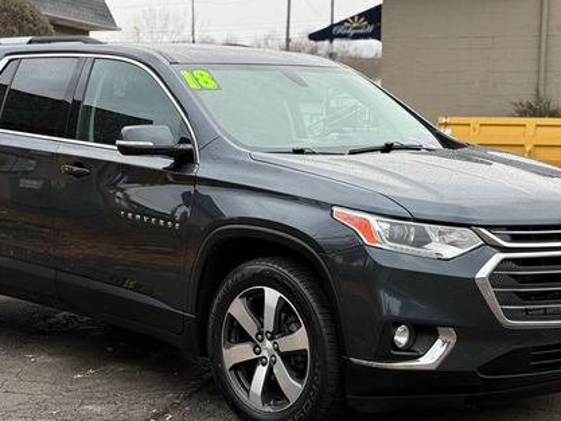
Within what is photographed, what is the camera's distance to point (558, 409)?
4.79m

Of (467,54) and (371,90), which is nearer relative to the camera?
(371,90)

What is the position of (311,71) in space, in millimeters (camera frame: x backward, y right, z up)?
(-5587, 184, 826)

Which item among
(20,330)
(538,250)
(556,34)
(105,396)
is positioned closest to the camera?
(538,250)

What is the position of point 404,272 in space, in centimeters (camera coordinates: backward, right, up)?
(-388, 51, -26)

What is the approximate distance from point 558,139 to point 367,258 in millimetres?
11459

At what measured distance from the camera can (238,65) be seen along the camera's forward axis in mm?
5284

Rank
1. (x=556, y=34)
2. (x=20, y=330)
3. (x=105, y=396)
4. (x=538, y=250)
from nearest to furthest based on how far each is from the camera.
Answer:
(x=538, y=250) → (x=105, y=396) → (x=20, y=330) → (x=556, y=34)

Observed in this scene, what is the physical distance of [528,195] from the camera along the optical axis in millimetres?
4154

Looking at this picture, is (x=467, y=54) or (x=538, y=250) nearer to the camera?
(x=538, y=250)

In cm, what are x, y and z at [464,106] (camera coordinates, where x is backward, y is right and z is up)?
(-1704, 335, 188)

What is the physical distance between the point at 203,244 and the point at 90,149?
105 cm

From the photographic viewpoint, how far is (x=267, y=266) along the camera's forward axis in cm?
431

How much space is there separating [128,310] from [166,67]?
1.31 meters

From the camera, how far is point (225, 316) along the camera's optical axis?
176 inches

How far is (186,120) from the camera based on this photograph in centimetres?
480

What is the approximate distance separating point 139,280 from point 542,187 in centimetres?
206

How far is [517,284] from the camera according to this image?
392 centimetres

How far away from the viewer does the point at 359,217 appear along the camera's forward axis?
157 inches

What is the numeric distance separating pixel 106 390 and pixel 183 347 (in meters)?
0.63

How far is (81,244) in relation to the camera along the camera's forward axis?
5109 millimetres

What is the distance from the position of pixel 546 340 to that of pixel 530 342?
3.4 inches
